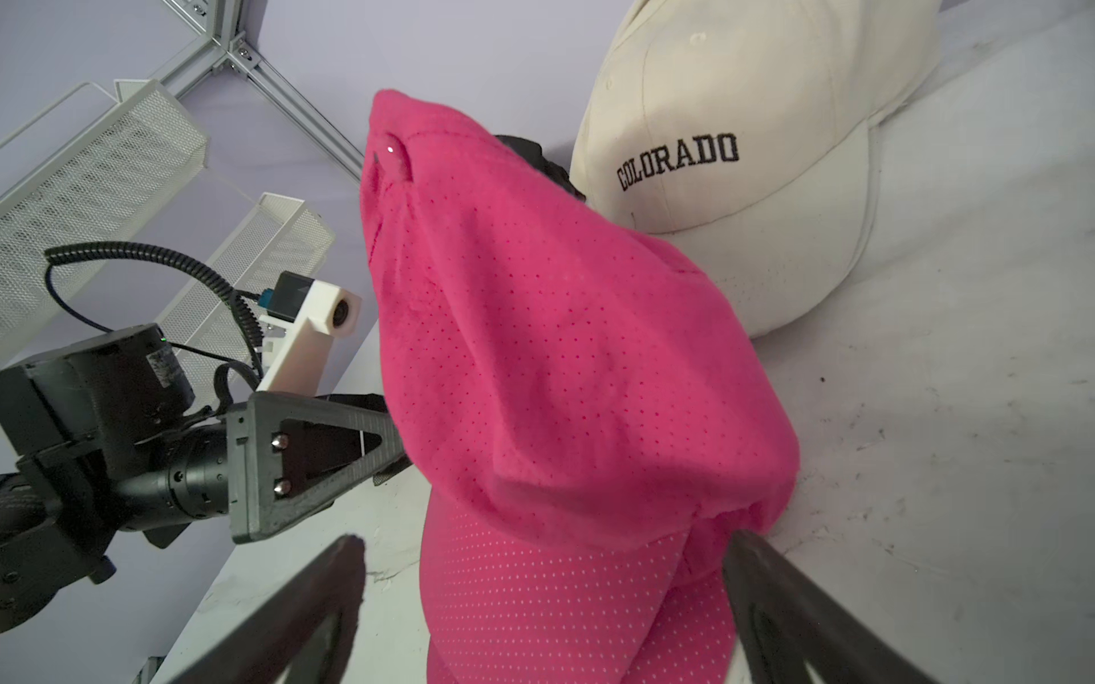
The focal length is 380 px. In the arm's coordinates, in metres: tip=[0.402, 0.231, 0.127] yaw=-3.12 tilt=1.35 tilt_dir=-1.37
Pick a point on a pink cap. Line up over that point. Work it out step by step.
Pink cap: pixel (591, 419)
Going straight down, the gripper lands at: (698, 636)
Offset right in the image ≈ 0.016 m (measured parallel to the ground, though from here the point appears left of the landing spot)
Offset up in the image ≈ 0.032 m
Image right, in the arm's axes = (cos(yaw), sin(yaw)) = (cos(-3.12), sin(-3.12)) = (-1.000, -0.022)
Image up, in the arm's axes = (-sin(yaw), cos(yaw)) = (0.022, -1.000)
Move = offset right × image right + offset up × image up = 0.016 × (-1.000, -0.022) + 0.032 × (0.022, -1.000) = (-0.015, -0.032) m
Target = tip + move = (0.402, 0.231) + (-0.015, -0.032) = (0.387, 0.199) m
Length of the move = √((-0.015)² + (-0.032)²) = 0.035 m
Lined up before moving (within 0.02 m)? 0.035 ≥ 0.02, so no
